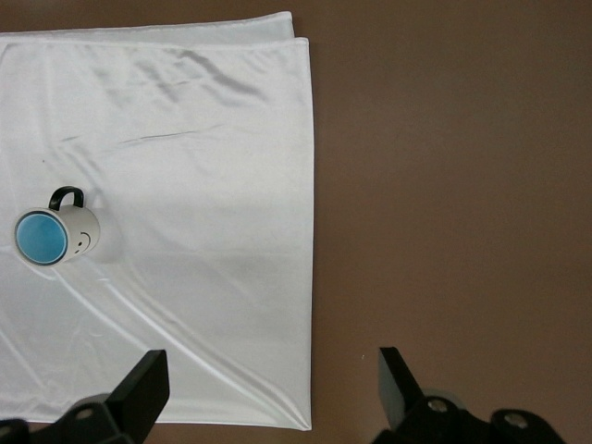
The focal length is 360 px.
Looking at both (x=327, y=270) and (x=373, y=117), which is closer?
(x=373, y=117)

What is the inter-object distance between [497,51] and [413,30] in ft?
0.425

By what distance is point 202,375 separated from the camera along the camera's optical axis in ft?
2.158

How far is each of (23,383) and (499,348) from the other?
88.7 cm

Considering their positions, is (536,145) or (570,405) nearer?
(536,145)

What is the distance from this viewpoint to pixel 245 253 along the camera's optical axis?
61.3cm

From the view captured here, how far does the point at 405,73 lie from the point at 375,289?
1.150 ft

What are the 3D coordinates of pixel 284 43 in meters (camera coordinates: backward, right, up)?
(-0.547, -0.021, 0.276)

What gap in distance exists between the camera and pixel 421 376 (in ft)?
2.081

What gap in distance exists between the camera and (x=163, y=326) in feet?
2.115

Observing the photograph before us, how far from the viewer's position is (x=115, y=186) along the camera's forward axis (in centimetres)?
60.7

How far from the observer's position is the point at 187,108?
0.576 metres

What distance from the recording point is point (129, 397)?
114 millimetres

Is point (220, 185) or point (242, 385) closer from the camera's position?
point (220, 185)

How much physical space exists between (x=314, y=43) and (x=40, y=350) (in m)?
0.739

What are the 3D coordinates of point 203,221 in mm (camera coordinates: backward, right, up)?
(-608, -161, 3)

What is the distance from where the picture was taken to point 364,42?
545mm

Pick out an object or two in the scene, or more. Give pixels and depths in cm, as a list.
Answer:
- mug (86, 228): 58.3 cm
- blue cup (39, 237): 53.9 cm
- cloth (203, 166): 59.2 cm
